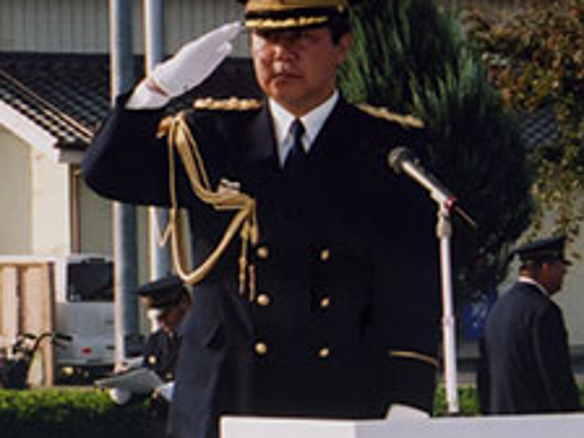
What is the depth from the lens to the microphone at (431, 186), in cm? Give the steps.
Edge pixels: (394, 148), (471, 226)
Real span across the line of sight ~ 22.3 cm
Span in the image = sqrt((471 - 394)**2 + (226 - 148)**2) = 110 px
Focal length ~ 2480 px
Depth = focal length * real span / span in the image = 2480 * 22.3 / 110 = 502.8 cm
